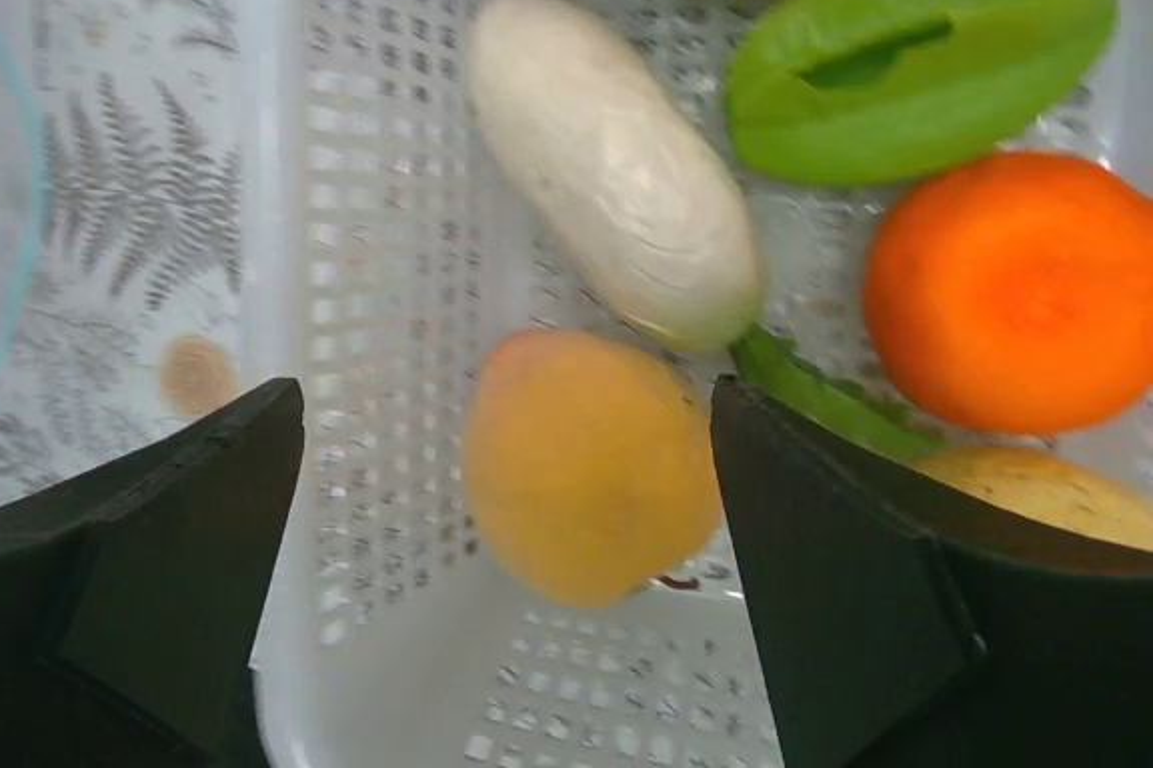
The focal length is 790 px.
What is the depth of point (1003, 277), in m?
0.188
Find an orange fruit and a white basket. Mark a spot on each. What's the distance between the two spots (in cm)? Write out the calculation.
Orange fruit: pixel (1007, 279), depth ≈ 18.8 cm
White basket: pixel (403, 657), depth ≈ 24.7 cm
Difference across the image ≈ 19.4 cm
Depth difference = 24.7 − 18.8 = 5.9 cm
Distance = √(difference across the image² + depth difference²) = √(19.4² + 5.9²) = 20.3 cm
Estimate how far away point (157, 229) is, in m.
0.340
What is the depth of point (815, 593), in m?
0.099
